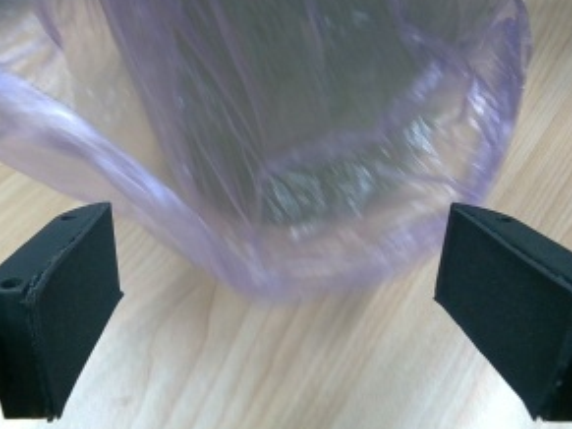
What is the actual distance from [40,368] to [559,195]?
10.54 inches

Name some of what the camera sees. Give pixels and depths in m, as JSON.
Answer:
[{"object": "liner", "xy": [270, 183], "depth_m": 0.217}]

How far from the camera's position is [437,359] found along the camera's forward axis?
0.624 ft

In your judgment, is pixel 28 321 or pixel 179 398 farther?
pixel 179 398

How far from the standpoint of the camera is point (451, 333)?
19.7cm

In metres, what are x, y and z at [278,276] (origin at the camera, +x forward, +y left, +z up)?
(0.204, 0.004, -0.030)

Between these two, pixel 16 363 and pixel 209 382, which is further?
pixel 209 382

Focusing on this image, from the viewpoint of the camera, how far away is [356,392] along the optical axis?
7.09 inches

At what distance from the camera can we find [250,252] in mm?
201

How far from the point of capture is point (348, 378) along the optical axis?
18.3cm

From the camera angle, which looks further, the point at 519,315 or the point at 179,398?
the point at 179,398

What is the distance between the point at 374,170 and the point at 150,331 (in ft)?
0.453

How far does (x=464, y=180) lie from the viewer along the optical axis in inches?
9.22

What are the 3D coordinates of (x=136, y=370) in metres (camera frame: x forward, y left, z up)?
(0.181, 0.066, -0.069)

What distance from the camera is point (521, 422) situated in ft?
0.578

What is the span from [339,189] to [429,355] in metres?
0.087

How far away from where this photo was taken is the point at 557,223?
0.237 m

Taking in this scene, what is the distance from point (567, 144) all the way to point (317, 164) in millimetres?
162
